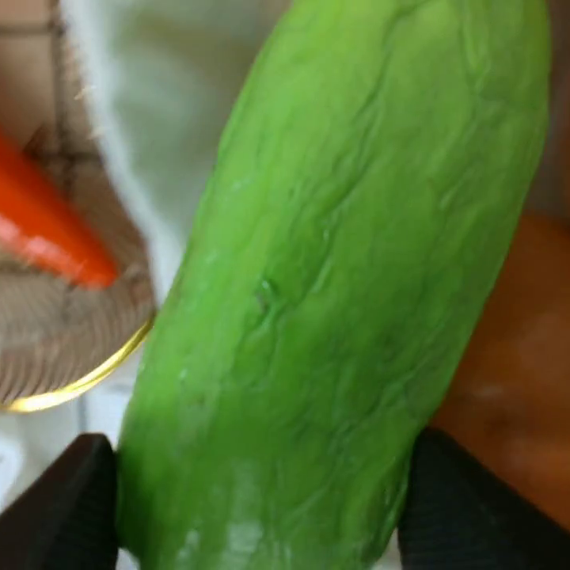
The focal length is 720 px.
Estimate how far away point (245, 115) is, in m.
0.09
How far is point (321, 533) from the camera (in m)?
0.09
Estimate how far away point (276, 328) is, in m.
0.09
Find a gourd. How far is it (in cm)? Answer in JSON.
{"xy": [344, 301], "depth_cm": 8.8}
